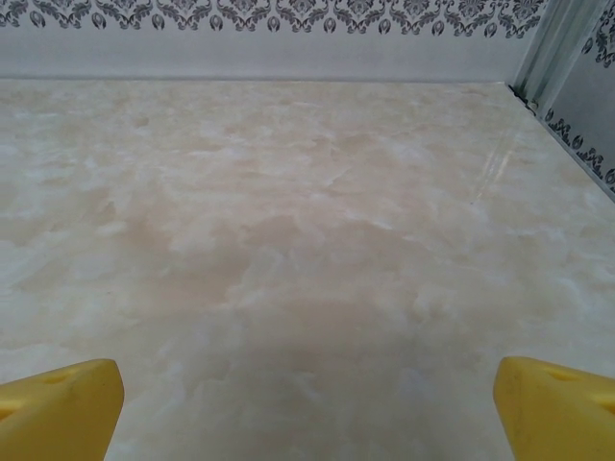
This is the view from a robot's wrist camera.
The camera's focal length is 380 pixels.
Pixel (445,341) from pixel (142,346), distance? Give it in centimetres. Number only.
15.4
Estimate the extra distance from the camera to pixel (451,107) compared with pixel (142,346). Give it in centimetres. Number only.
18.8
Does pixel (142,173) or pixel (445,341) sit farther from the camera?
pixel (142,173)
